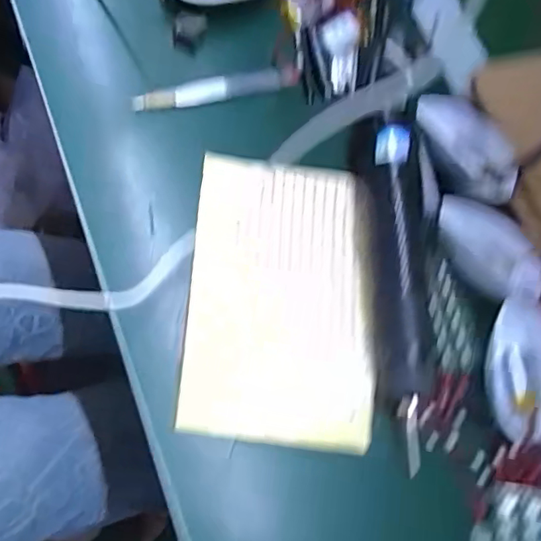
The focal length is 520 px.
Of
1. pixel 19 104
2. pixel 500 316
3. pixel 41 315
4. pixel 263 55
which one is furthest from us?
pixel 19 104

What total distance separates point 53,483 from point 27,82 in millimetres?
598

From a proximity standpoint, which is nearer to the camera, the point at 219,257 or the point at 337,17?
the point at 219,257

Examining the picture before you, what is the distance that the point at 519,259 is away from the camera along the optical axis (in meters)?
0.383

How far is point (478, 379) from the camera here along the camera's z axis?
0.367 m

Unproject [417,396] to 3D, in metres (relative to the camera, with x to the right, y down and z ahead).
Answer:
(0.086, 0.079, 0.337)

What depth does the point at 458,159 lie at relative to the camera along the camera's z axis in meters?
0.397

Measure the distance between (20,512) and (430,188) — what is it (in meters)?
0.408

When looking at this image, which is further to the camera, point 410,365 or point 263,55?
point 263,55

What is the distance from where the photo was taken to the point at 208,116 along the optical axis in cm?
39.0

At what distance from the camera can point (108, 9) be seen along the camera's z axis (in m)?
0.400

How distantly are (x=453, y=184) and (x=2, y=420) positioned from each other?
0.414 m

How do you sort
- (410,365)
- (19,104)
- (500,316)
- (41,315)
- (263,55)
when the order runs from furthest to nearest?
1. (19,104)
2. (41,315)
3. (263,55)
4. (500,316)
5. (410,365)

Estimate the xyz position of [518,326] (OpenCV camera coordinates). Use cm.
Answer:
(15.4, 3.9, 37.5)

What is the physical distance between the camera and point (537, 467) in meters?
0.347

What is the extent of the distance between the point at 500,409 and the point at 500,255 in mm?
99

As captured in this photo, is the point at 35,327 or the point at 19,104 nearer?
the point at 35,327

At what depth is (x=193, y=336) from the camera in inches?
13.43

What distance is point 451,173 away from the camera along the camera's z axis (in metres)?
0.400

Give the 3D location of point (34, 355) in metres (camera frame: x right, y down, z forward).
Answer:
(-0.235, 0.084, 0.482)

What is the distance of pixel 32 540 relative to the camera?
417mm
